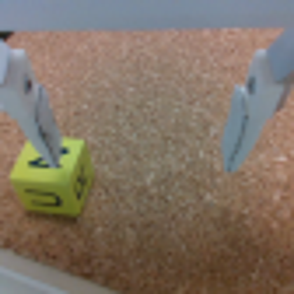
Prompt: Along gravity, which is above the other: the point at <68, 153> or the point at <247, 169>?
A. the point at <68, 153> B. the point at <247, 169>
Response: A. the point at <68, 153>

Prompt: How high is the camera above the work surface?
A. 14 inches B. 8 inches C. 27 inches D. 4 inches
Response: B. 8 inches

